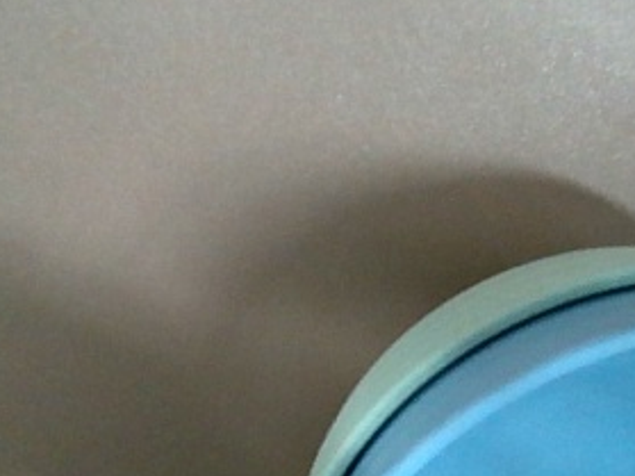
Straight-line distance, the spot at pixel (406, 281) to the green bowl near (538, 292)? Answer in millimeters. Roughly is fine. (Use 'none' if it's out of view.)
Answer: About 48 mm
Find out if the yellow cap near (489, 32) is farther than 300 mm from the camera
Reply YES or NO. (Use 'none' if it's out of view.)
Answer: none
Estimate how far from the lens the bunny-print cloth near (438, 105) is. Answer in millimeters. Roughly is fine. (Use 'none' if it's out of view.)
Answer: none
